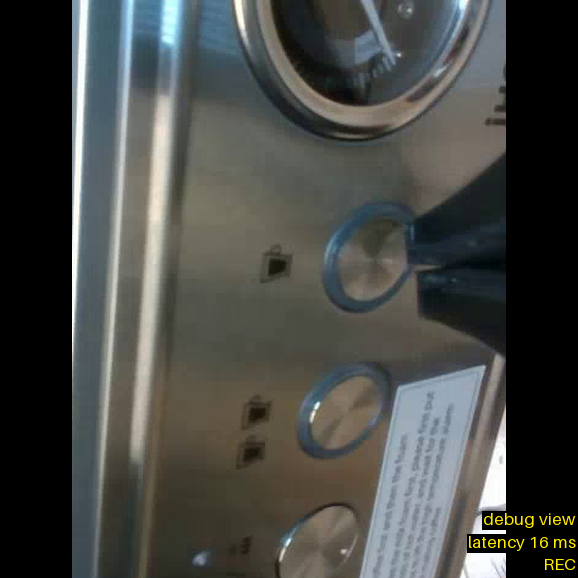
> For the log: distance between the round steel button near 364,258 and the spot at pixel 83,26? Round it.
2 inches
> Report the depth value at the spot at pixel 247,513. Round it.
5 inches
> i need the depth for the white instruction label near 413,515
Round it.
6 inches
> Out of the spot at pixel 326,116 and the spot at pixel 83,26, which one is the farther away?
the spot at pixel 326,116
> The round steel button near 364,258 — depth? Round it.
5 inches
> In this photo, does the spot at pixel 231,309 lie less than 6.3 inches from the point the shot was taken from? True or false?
true
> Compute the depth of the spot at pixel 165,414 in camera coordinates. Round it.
5 inches
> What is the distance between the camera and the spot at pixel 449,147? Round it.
5 inches
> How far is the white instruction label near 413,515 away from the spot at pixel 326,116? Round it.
4 inches
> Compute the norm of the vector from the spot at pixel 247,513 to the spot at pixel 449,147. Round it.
3 inches
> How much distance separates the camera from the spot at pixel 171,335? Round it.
4 inches
